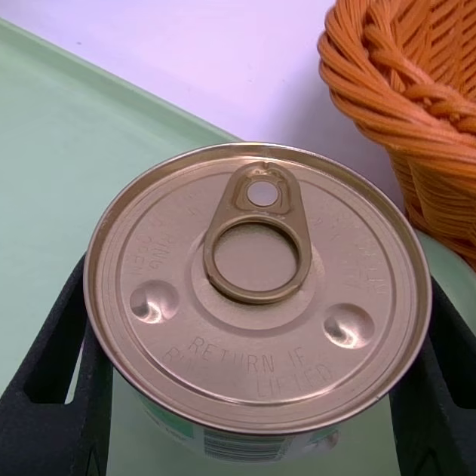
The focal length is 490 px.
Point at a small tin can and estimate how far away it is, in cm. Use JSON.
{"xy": [258, 280], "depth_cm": 9.4}
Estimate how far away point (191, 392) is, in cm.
8.5
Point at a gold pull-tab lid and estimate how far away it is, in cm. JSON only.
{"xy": [261, 201], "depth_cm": 10.3}
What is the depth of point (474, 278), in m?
0.166
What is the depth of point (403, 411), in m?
0.099
